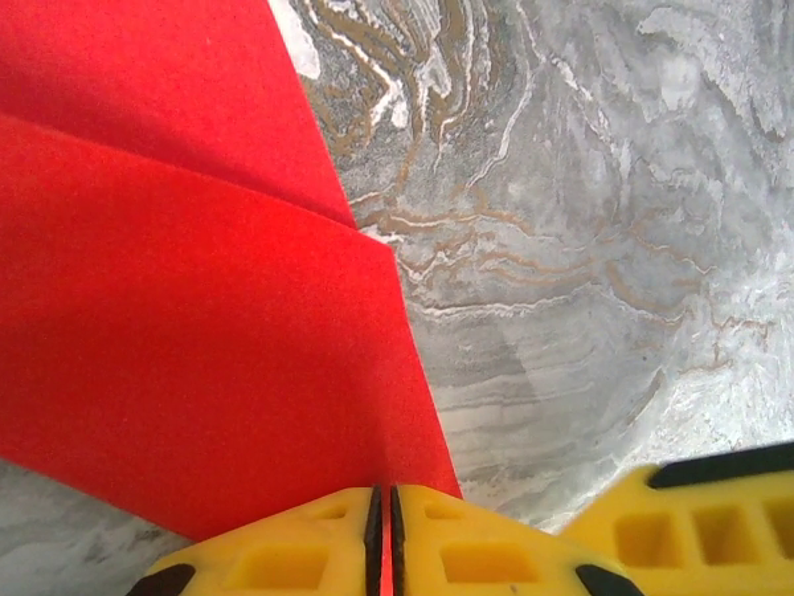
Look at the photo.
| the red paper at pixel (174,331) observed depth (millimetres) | 66 |
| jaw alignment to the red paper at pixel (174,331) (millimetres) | left: 27 / up: 42 |
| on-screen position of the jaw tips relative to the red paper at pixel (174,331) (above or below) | below |
